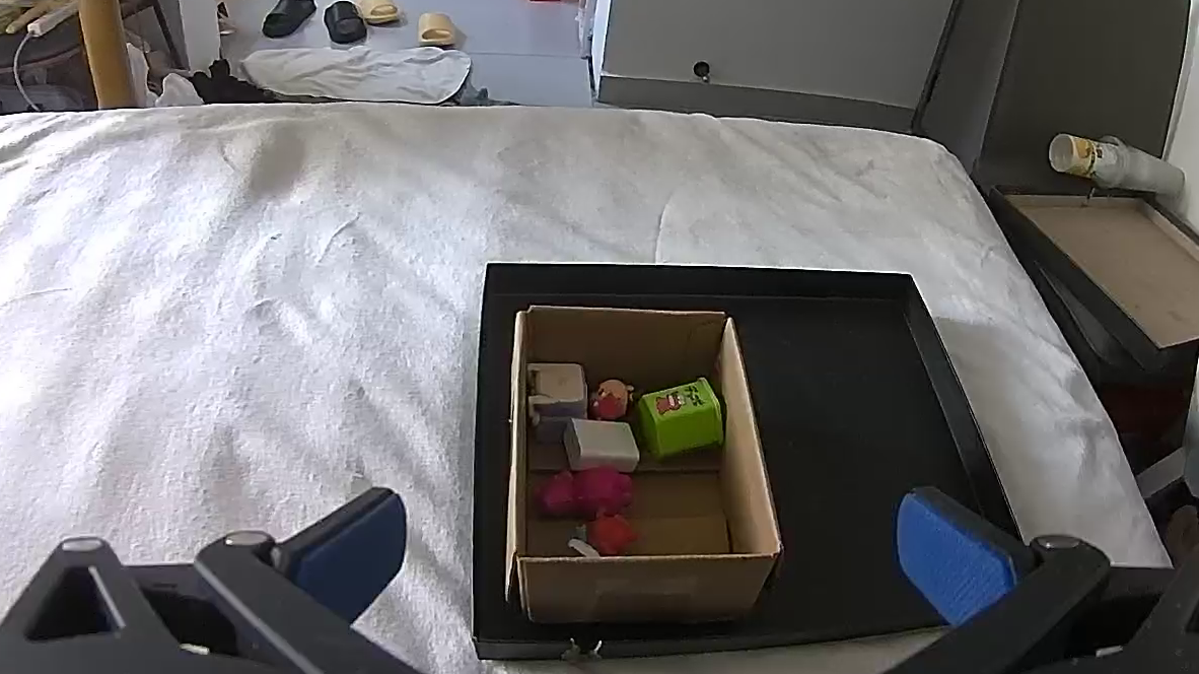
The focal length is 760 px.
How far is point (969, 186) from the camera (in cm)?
94.6
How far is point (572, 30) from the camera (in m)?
2.261
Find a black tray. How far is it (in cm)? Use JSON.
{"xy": [868, 408], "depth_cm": 63.7}
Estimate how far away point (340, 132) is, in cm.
86.4
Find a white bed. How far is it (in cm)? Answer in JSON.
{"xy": [158, 296], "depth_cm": 62.3}
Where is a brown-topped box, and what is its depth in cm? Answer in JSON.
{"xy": [1112, 256], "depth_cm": 93.6}
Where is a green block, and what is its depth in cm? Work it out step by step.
Location: (683, 418)
Edges: (638, 432), (721, 408)
Apparent size = sqrt((721 - 638)^2 + (432 - 408)^2) = 86 px
Physical size ≈ 6.2 cm
Distance from the camera = focal length * physical size / apparent size = 760 * 6.2 / 86 = 54.8 cm
